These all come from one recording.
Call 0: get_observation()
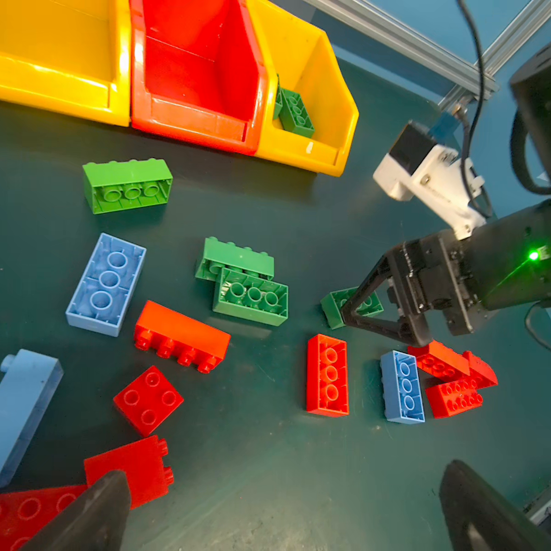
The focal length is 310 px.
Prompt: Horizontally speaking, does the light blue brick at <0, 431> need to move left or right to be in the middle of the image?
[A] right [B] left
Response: [A]

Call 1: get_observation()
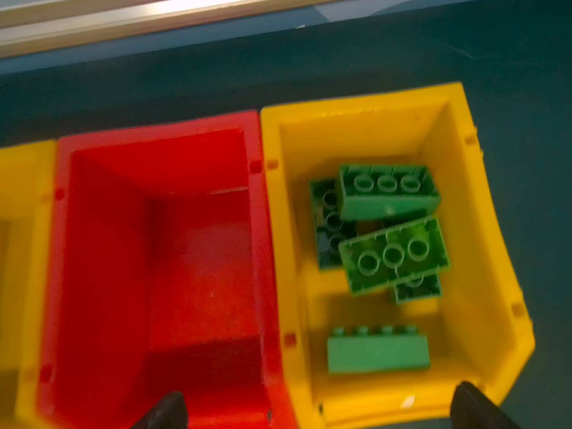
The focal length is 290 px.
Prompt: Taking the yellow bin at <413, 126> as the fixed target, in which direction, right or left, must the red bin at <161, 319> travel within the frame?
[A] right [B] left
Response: [A]

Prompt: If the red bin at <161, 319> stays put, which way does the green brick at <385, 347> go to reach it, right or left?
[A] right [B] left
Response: [B]

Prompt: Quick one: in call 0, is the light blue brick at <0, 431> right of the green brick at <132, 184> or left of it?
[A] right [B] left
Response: [B]

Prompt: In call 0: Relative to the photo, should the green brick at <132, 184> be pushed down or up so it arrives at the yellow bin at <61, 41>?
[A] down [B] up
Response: [B]

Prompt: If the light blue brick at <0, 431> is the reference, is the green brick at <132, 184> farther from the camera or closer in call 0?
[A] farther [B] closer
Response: [A]

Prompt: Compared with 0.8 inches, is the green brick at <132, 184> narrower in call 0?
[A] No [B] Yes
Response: [A]

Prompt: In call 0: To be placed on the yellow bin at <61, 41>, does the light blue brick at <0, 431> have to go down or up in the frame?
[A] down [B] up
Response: [B]

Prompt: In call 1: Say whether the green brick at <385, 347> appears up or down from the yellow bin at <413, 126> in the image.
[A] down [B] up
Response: [A]

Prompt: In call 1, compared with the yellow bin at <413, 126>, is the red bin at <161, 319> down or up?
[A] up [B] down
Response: [B]

